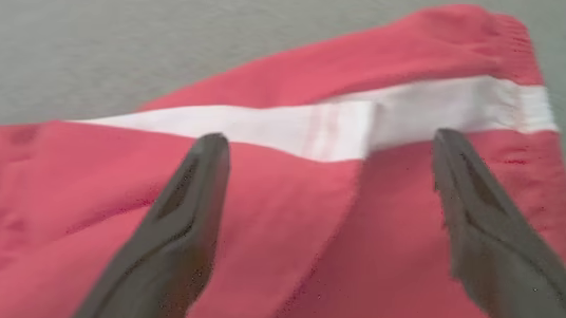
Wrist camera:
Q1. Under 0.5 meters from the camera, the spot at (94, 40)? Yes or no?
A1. yes

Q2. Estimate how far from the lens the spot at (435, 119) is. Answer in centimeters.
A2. 17.5 centimeters

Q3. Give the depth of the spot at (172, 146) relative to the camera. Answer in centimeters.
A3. 15.4 centimeters

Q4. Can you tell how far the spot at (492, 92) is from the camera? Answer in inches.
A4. 7.2 inches

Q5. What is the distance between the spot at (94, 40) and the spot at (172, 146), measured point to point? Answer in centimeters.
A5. 15.4 centimeters

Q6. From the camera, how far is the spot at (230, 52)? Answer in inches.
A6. 10.7 inches

